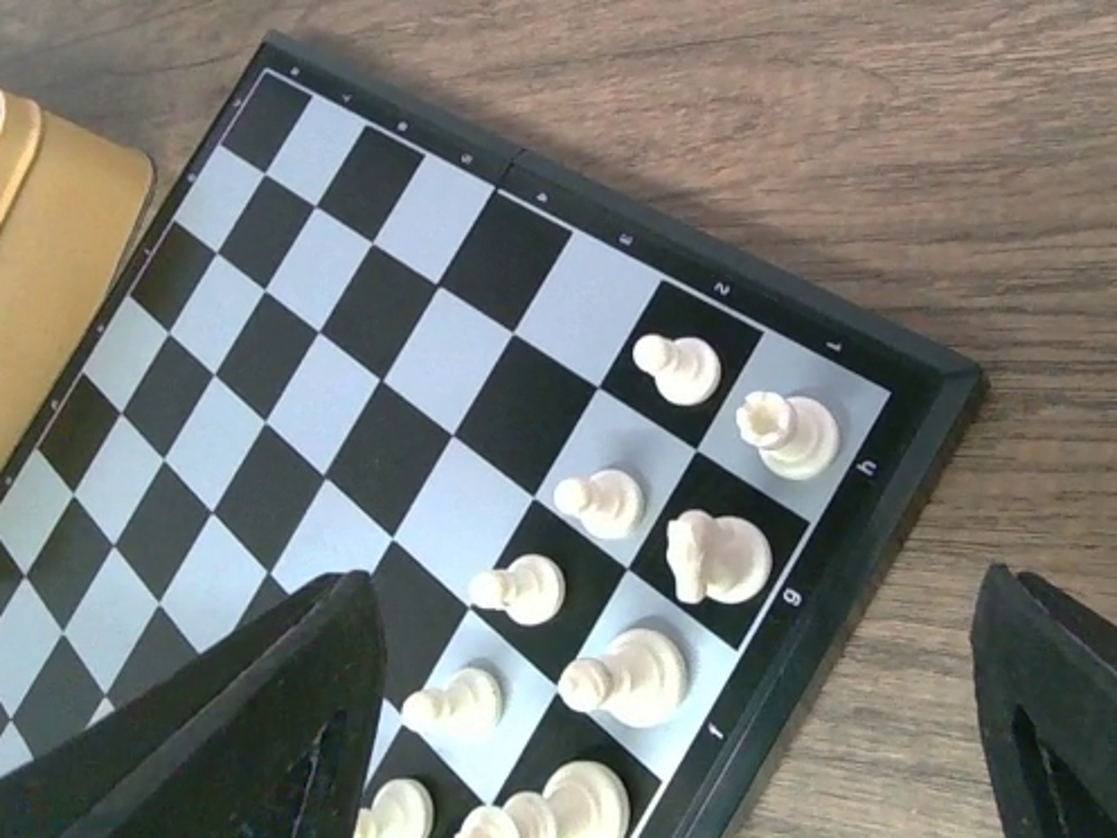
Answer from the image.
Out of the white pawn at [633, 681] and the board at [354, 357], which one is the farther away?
The board
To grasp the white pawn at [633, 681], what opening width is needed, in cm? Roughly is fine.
Approx. 2 cm
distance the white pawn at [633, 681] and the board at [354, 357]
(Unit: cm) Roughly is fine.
Approx. 13 cm
